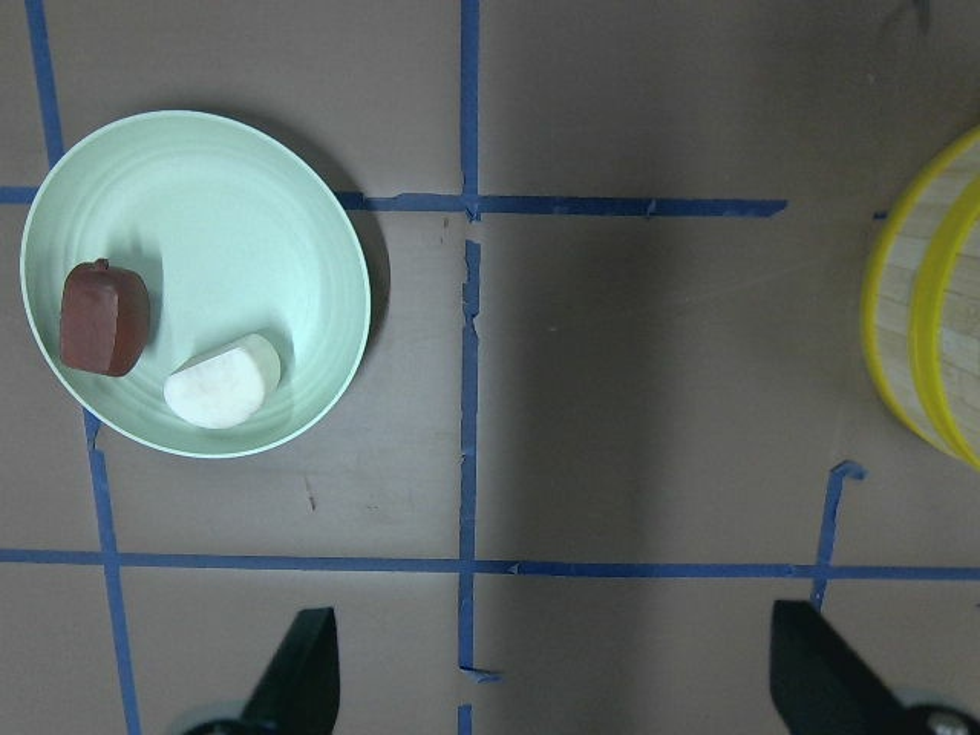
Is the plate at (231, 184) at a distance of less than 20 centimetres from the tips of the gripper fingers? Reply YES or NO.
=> NO
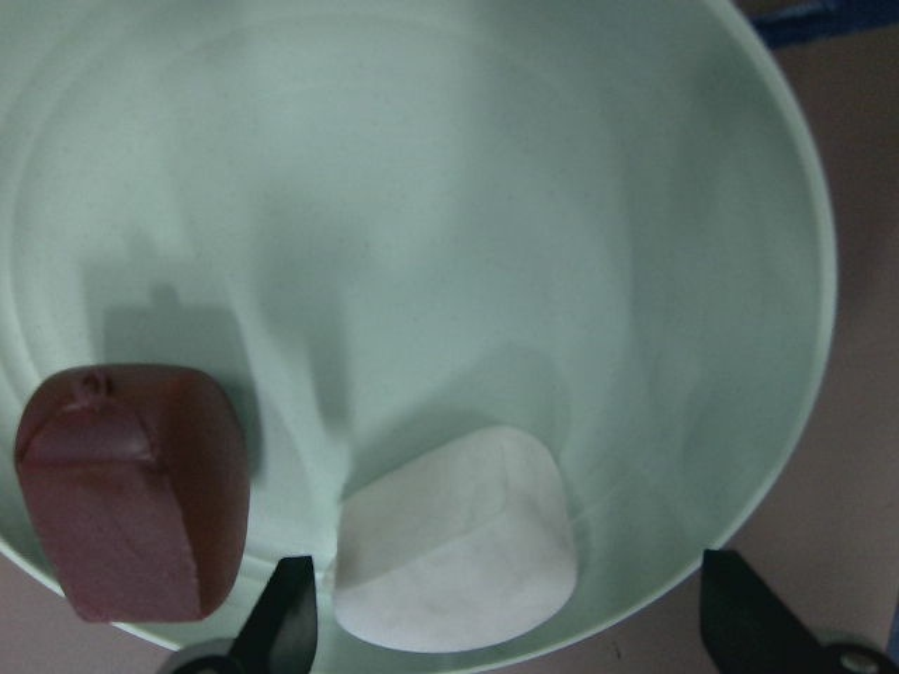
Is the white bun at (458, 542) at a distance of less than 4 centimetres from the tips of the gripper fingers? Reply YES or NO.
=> YES
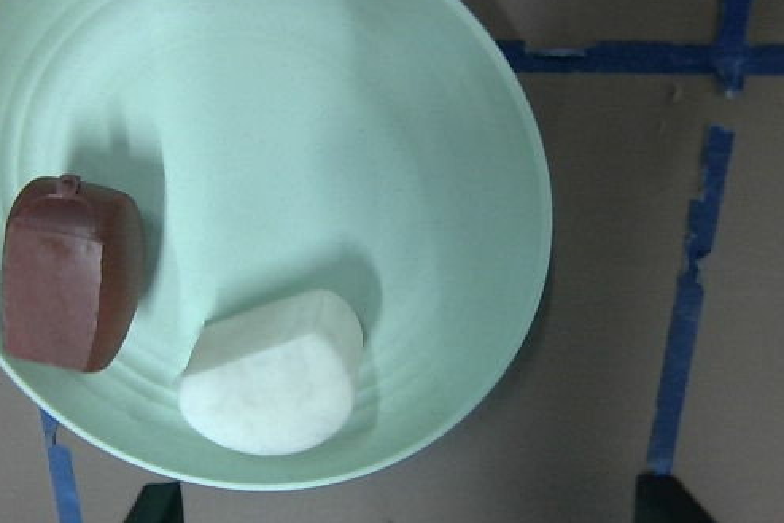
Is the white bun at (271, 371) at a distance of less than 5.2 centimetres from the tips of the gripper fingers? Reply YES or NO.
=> NO
